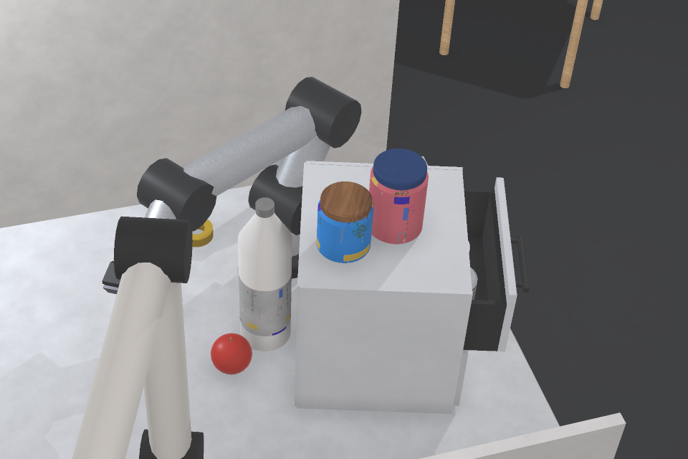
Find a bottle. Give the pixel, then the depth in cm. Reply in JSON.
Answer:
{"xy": [265, 279], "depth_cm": 198.9}

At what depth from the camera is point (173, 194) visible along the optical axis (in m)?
2.02

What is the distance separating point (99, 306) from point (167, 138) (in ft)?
1.72

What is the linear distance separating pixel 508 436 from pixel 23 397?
802mm

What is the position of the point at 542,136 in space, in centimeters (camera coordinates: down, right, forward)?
(-26.4, 56.6, 349.3)

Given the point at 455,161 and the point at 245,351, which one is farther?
the point at 455,161

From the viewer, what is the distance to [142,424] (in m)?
2.00

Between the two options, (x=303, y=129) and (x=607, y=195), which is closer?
(x=303, y=129)

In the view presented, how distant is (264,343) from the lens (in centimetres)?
210.4

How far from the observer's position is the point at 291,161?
6.975 ft

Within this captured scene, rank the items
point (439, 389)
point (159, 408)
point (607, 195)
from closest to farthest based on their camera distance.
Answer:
point (159, 408) → point (439, 389) → point (607, 195)

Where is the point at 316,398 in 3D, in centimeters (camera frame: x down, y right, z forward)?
(27.7, -4.5, 201.8)

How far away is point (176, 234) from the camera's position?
57.72 inches

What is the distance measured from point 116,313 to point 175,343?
0.494 feet

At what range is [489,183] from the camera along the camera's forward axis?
334.6 centimetres

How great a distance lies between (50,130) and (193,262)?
1.519 ft

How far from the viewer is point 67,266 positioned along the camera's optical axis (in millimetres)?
2239

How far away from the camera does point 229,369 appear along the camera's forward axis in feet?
6.71
